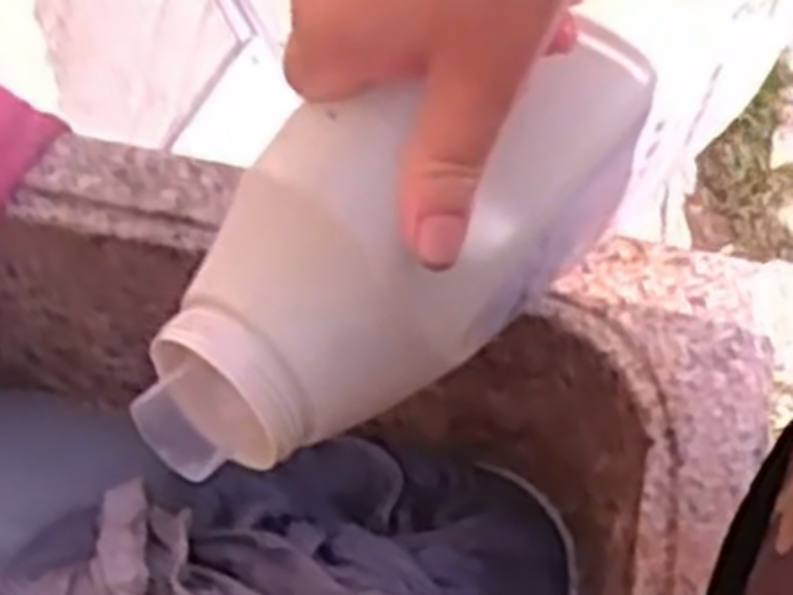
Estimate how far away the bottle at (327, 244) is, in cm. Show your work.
Edges: (152, 452), (611, 32)
Physical span ≈ 19.8 cm
Span in the image = √((611 - 152)² + (452 - 32)²) = 622 px
Focal length ≈ 1300 px
Distance from the camera = focal length × physical span / span in the image = 1300 × 19.8 / 622 = 41.4 cm
